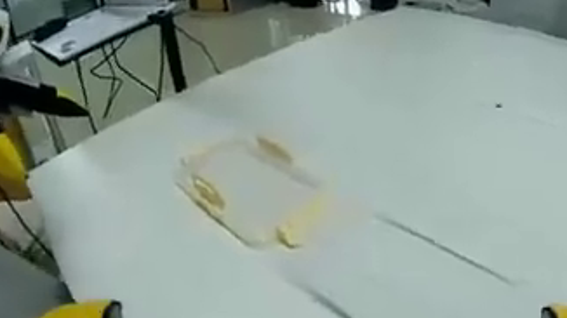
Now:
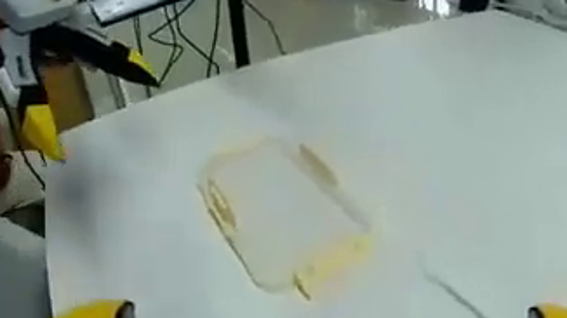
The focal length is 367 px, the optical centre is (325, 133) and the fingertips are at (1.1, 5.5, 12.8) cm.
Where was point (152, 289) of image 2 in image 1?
[162, 267]
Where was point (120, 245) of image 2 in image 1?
[120, 243]
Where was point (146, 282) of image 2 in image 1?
[156, 263]
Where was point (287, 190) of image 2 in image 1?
[257, 174]
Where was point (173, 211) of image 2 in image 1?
[161, 207]
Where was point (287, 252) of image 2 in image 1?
[267, 218]
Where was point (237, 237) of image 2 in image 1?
[224, 214]
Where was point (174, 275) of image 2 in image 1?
[179, 253]
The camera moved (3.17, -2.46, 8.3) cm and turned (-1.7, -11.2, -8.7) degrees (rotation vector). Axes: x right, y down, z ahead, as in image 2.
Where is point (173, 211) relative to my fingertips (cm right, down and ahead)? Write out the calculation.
Same point in image 1: (161, 207)
Lens distortion: large, but it mostly cancels out here
With the camera's turn undone = (161, 207) rotated by (1.7, 11.2, 8.7) degrees = (234, 173)
Parallax in x = 234 − 173 = 61 px
Pixels from centre = 234 − 325 = -91 px
Depth = (focal length × move right − pixels from centre × move ahead) ÷ parallax = (367 × 3.17 − (-91) × 8.3) ÷ 61 = (1163.39 − (-755.3)) ÷ 61 = 1918.69 ÷ 61 = 31.5 cm
Right of the camera ≈ -14.2 cm
Down from the camera ≈ 7.2 cm
Offset = (right, down, depth) − fingertips = (-14.2, 7.2, 31.5) − (1.1, 5.5, 12.8) = (-15.3, 1.7, 18.7) cm
Would closing now pinch that exact spot? no
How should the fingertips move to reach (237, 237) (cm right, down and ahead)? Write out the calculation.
Same point in image 1: (224, 214)
Lens distortion: small
With the camera's turn undone = (224, 214) rotated by (1.7, 11.2, 8.7) degrees = (289, 190)
Parallax in x = 289 − 237 = 52 px
Pixels from centre = 289 − 325 = -36 px
Depth = (focal length × move right − pixels from centre × move ahead) ÷ parallax = (367 × 3.17 − (-36) × 8.3) ÷ 52 = (1163.39 − (-298.8)) ÷ 52 = 1462.19 ÷ 52 = 28.1 cm
Right of the camera ≈ -7.1 cm
Down from the camera ≈ 8.4 cm
Offset = (right, down, depth) − fingertips = (-7.1, 8.4, 28.1) − (1.1, 5.5, 12.8) = (-8.2, 2.9, 15.3) cm
Would closing now pinch that exact spot? no
